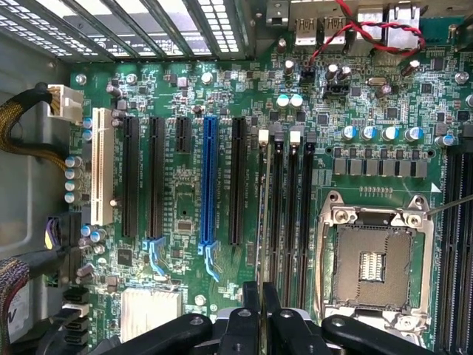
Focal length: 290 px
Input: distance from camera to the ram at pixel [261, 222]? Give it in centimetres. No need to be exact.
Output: 21 cm
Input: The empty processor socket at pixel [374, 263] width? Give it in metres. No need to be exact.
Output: 0.05 m
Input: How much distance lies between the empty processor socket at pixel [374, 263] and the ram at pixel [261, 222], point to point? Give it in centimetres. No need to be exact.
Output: 8 cm
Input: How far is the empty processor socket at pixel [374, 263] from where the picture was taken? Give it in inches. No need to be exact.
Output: 8 in
